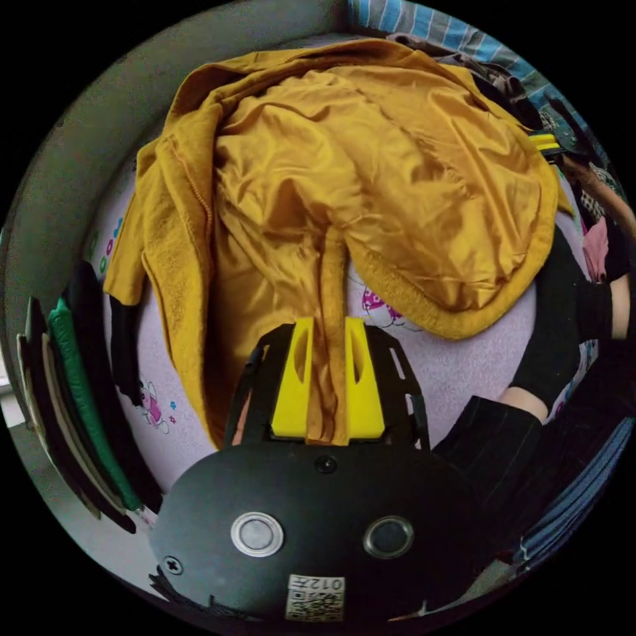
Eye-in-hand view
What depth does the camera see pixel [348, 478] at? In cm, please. 4.3 cm.
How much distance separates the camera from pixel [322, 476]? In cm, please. 4.4 cm.
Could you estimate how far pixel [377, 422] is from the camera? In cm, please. 6.5 cm.
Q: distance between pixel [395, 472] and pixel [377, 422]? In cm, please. 2.2 cm.
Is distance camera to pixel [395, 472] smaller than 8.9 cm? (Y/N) Y.
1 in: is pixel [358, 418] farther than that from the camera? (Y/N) Y.
